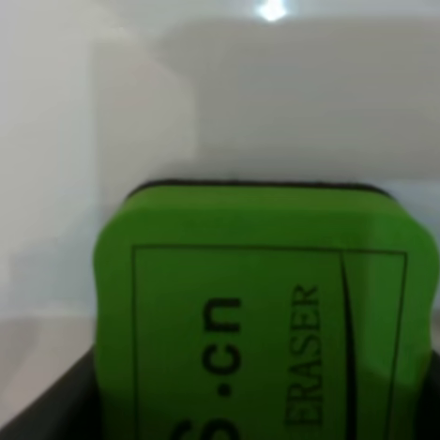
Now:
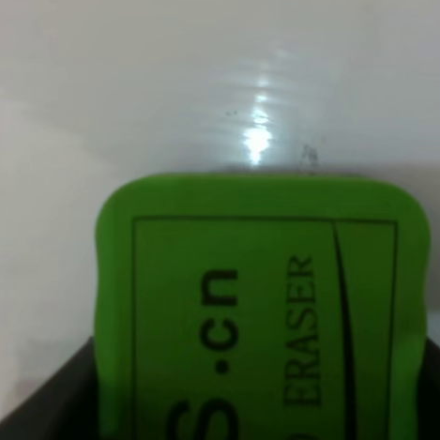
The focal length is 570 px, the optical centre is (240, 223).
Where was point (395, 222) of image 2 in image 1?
moved
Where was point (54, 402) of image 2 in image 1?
on the gripper
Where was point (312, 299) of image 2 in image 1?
moved
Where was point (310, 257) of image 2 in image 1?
moved
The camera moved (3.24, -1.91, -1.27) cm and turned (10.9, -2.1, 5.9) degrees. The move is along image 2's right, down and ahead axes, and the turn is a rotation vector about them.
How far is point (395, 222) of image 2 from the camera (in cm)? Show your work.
In image 1: it moved, so can't triangulate
Depth by eye ≈ 9.4 cm
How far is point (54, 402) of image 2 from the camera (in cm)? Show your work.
In image 1: it moves with the camera, so can't triangulate
Depth by eye ≈ 9.0 cm
